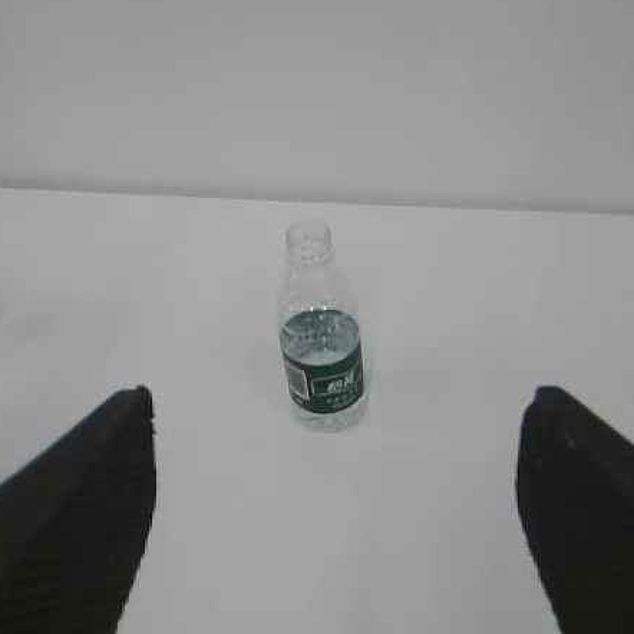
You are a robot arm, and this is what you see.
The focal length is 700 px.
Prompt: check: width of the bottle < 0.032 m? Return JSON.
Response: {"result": false}

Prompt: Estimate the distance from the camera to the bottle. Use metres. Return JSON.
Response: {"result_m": 0.475}

